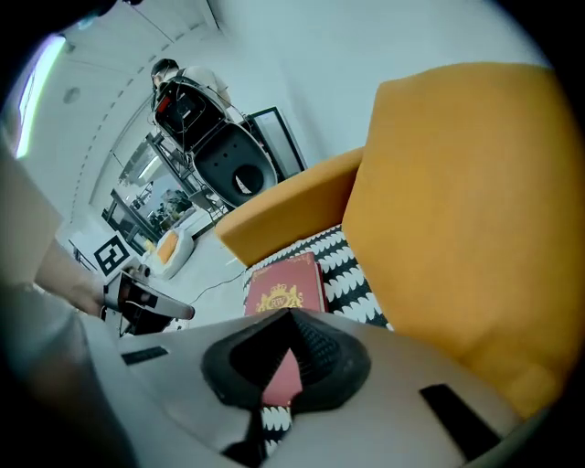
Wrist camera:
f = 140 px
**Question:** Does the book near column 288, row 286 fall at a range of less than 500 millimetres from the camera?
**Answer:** Yes.

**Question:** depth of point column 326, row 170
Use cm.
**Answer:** 34.3 centimetres.

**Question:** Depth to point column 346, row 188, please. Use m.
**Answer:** 0.350 metres.

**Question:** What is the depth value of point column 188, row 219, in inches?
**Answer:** 82.8 inches.

